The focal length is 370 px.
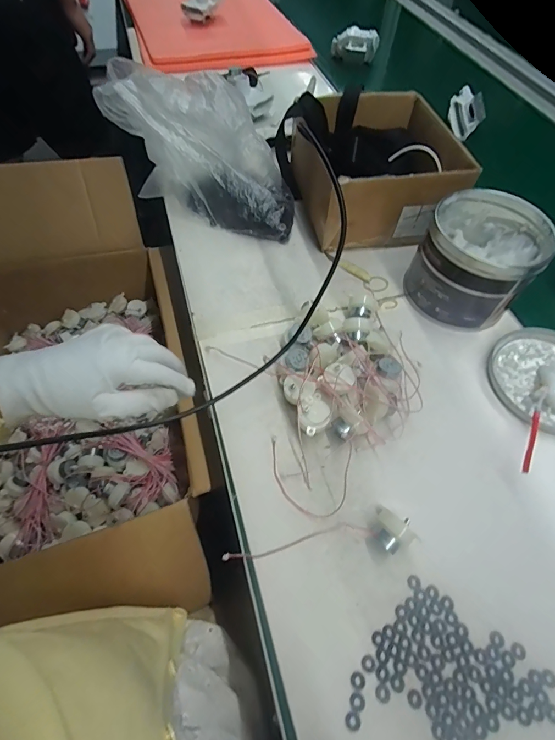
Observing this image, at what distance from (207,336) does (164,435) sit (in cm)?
18.4

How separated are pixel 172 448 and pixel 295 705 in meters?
0.326

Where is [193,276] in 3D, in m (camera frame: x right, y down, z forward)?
(-0.107, -0.119, 0.472)

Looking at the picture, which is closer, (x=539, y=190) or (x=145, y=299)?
(x=145, y=299)

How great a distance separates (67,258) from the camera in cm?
59.9

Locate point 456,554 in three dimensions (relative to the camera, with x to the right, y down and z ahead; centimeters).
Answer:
(15.3, 15.8, 31.7)

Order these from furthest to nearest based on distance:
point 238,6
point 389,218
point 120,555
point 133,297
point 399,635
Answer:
1. point 238,6
2. point 133,297
3. point 389,218
4. point 120,555
5. point 399,635

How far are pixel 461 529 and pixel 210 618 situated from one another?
28.0 cm

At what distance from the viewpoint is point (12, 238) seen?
0.555 meters

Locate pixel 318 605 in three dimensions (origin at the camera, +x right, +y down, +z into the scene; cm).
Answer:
(3.3, 18.8, 29.6)

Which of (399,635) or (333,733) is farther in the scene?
(399,635)

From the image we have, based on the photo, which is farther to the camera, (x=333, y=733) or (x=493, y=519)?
(x=493, y=519)

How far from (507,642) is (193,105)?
0.653 m

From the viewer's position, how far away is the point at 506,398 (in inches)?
15.43

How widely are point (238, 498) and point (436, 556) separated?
0.177 m

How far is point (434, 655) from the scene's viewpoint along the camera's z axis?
0.915 feet

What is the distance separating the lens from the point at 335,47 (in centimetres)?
81.0

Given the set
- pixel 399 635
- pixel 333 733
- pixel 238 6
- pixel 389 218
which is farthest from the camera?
pixel 238 6

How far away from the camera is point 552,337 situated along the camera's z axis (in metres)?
0.438

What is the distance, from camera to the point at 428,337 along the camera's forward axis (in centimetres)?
44.1

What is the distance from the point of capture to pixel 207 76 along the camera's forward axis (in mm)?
489

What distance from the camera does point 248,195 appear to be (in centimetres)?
49.2

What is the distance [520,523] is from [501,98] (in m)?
1.178
